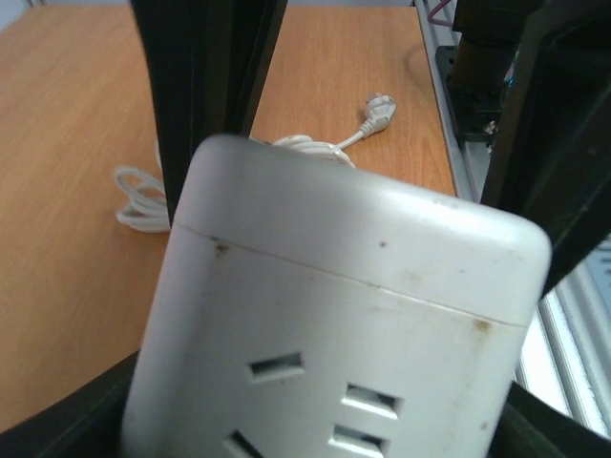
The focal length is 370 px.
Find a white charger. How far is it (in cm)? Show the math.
Location: (342, 312)
Endpoints: (157, 290), (510, 381)
Apparent size = sqrt((510 - 157)^2 + (381 - 290)^2) = 365 px
Real size ≈ 5.4 cm
Depth = focal length * real size / apparent size = 370 * 5.4 / 365 = 5.5 cm
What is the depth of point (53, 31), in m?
0.626
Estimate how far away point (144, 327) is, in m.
0.286
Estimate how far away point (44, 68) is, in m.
0.548
